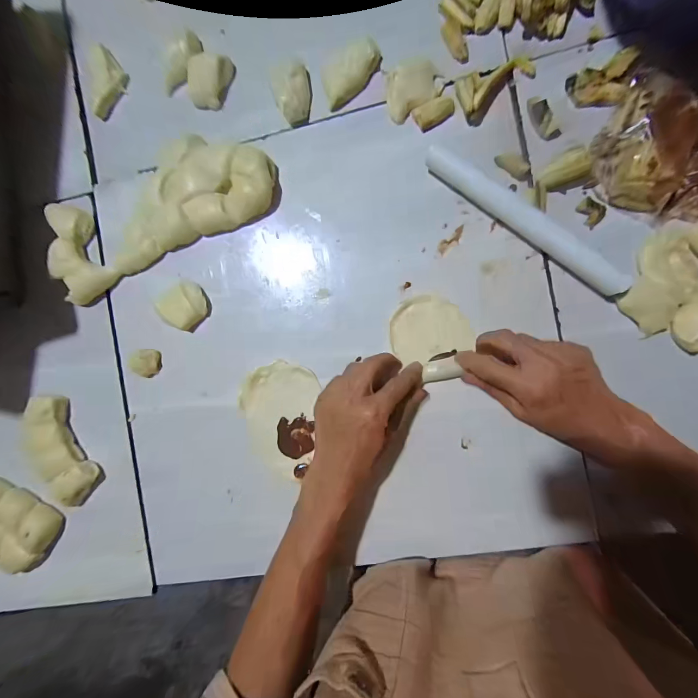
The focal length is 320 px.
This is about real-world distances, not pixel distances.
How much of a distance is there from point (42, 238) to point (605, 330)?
88.2 centimetres

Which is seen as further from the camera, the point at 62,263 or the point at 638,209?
the point at 62,263

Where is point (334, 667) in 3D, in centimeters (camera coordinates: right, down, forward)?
(-1.0, 22.3, 22.6)

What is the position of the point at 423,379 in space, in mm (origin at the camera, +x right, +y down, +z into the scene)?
(79, 32, 341)

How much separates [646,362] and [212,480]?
2.328ft

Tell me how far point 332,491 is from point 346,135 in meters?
0.417

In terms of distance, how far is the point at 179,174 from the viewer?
368 mm

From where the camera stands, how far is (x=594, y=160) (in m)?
0.317

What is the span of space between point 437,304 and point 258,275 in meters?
0.290

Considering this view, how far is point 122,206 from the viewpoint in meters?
0.416

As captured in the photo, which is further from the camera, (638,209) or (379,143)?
(379,143)

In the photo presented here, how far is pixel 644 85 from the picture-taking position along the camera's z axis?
302 mm

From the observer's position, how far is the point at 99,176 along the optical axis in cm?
40.7

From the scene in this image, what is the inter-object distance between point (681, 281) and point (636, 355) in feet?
0.769

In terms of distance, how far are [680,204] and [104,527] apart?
0.711m

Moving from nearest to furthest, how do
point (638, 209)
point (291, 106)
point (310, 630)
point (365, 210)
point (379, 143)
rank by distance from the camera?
point (310, 630)
point (638, 209)
point (291, 106)
point (379, 143)
point (365, 210)

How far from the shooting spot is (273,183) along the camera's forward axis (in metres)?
0.360

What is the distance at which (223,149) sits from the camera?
0.362 metres

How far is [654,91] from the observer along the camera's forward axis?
0.986 feet

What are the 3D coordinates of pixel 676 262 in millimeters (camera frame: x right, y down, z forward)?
(314, -83, 310)

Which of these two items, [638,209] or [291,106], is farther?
[291,106]

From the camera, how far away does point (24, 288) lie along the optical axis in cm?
44.6

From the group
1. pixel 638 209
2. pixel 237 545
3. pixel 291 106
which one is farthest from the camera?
pixel 237 545
